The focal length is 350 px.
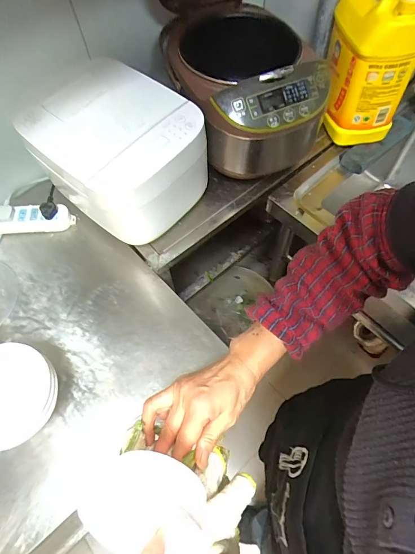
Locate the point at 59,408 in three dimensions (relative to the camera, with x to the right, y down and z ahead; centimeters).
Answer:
(-24.2, 21.5, 56.9)

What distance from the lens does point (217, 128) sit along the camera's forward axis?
0.615 metres

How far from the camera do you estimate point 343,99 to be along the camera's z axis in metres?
0.725

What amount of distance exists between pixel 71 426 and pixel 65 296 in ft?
0.778

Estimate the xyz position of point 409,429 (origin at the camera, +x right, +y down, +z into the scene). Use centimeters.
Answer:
(13.2, 10.0, 22.9)

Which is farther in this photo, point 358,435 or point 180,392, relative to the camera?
point 180,392

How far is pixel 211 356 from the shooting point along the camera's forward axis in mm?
611

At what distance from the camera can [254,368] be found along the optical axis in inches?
15.71

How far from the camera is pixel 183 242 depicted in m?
0.701

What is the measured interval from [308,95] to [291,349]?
17.71 inches

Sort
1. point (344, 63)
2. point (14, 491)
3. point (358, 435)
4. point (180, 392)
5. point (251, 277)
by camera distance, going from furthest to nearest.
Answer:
point (251, 277) > point (344, 63) > point (14, 491) > point (180, 392) > point (358, 435)

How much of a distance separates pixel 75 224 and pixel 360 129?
25.45 inches

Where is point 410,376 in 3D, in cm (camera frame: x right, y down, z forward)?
(14.0, 6.8, 24.1)

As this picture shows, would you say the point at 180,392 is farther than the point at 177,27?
No

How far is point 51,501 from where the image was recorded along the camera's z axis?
0.518 m

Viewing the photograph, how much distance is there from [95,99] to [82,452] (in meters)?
0.574

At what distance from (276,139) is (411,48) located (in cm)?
29.2

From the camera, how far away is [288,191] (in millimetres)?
770

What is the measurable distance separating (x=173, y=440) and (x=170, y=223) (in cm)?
42.1

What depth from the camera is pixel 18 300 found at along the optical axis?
0.672m

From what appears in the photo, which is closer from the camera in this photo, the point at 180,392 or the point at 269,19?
the point at 180,392

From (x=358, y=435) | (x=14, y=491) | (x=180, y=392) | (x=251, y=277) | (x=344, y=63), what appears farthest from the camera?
(x=251, y=277)

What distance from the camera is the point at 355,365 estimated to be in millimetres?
1376
